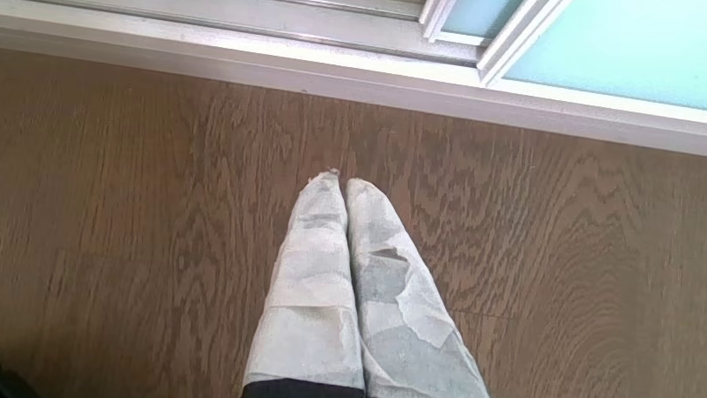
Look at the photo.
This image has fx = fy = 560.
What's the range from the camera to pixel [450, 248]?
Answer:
Roughly 63.5cm.
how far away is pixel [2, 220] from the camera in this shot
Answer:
Depth: 58.2cm.
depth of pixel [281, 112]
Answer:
63.7cm or so.
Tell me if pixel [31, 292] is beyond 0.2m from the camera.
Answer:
Yep.
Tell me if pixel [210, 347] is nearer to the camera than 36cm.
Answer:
Nope.
